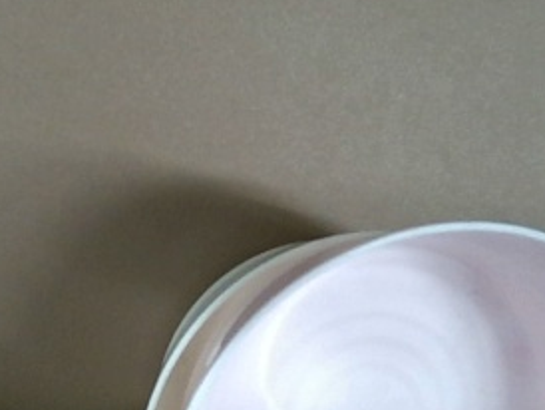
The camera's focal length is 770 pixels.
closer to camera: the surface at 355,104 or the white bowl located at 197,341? It looks like the white bowl located at 197,341 is nearer.
